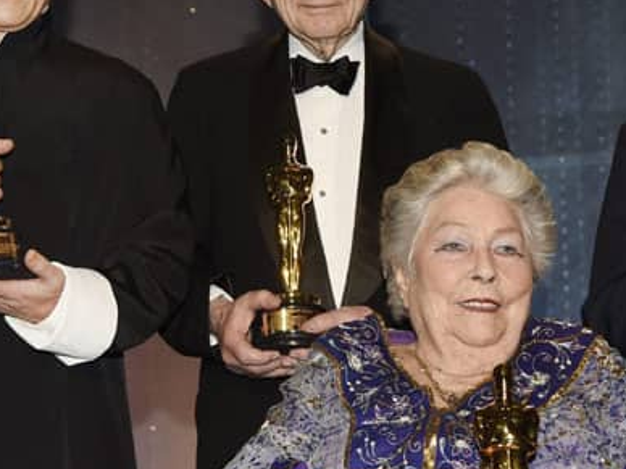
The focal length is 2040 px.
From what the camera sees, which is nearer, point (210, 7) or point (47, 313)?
point (47, 313)

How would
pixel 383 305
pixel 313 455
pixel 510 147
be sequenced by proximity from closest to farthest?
pixel 313 455 < pixel 383 305 < pixel 510 147

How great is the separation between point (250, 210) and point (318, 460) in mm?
820

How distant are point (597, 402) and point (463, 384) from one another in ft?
0.73

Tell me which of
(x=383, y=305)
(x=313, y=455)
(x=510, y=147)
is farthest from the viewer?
(x=510, y=147)

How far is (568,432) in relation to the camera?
10.1 ft

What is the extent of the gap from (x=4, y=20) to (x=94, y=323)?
0.56 meters

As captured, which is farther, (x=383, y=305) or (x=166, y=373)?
(x=166, y=373)

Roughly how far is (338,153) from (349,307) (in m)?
0.38

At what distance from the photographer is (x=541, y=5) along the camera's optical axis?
5.37 metres

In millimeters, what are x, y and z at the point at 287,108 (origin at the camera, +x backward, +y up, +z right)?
(-3888, 240, -48)

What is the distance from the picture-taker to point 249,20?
18.6 feet

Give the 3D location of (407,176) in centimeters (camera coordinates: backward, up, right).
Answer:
(-336, 10, 16)

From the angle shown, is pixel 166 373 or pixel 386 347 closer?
pixel 386 347

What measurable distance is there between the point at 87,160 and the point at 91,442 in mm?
492

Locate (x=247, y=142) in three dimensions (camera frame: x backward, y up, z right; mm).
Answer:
(-3860, 174, -124)

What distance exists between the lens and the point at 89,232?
347cm

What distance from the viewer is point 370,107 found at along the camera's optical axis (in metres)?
3.92

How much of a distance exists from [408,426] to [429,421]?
37 millimetres

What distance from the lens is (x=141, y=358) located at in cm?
565

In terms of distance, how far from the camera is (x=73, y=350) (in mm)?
3288

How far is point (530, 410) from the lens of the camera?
288 centimetres

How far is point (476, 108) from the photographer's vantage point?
3.96 m
